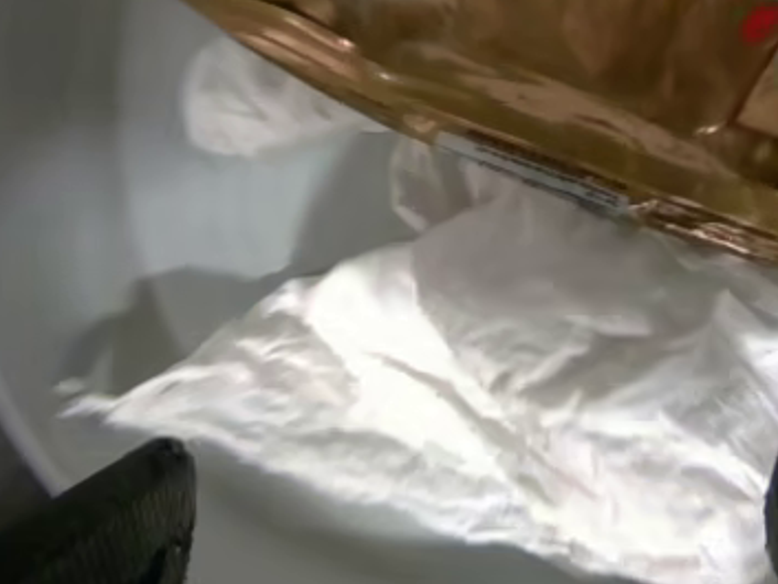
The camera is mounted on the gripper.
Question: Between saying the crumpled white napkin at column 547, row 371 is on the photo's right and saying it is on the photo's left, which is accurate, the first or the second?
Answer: the first

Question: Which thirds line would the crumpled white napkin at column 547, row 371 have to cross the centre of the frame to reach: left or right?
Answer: left

